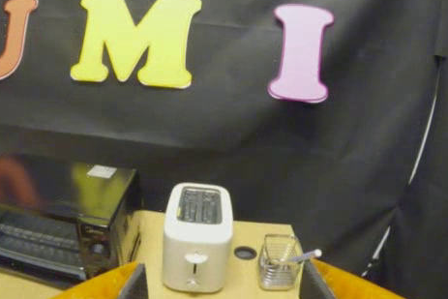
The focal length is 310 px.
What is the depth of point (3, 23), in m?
0.725
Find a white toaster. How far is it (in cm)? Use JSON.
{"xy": [198, 204], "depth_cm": 58.1}
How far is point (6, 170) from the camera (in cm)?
54.5
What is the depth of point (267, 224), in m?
0.796
